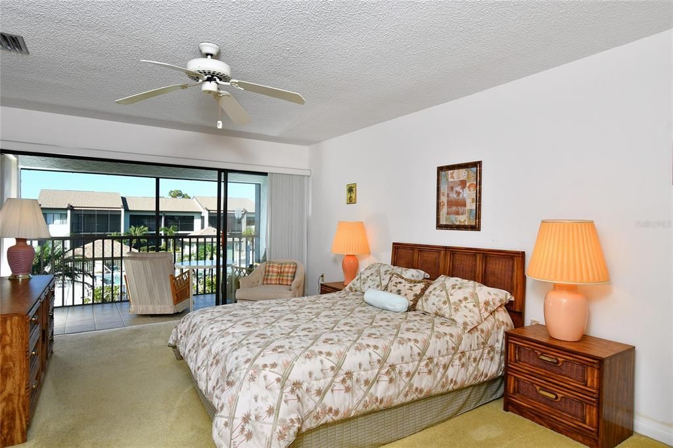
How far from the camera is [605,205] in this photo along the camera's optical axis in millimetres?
2617

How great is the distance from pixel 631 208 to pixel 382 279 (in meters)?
2.01

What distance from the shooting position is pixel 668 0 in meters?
2.02

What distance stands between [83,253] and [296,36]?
5155 millimetres

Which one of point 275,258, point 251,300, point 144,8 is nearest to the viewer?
point 144,8

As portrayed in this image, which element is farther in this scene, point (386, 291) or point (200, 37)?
point (386, 291)

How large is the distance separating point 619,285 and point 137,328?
15.8ft

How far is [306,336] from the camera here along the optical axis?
2441 mm

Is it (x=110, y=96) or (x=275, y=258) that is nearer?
(x=110, y=96)

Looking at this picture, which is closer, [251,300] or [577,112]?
[577,112]

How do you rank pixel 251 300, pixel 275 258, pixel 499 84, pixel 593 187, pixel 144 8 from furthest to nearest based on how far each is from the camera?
pixel 275 258, pixel 251 300, pixel 499 84, pixel 593 187, pixel 144 8

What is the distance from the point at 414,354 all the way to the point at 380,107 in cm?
248

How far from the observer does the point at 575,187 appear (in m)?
2.79

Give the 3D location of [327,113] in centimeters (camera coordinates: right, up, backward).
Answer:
(-9, 117, -418)

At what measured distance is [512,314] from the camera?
310 cm

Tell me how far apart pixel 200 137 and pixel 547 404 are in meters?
4.62

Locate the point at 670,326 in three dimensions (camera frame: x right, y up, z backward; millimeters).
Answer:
(1988, -609, -2340)

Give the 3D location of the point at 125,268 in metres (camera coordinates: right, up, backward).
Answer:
(-2.77, -0.58, -5.14)

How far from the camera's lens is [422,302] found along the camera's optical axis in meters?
3.16

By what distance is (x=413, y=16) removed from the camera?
2176 millimetres

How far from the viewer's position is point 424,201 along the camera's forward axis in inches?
156

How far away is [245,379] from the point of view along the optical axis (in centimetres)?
199

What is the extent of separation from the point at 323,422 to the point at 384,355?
514 millimetres
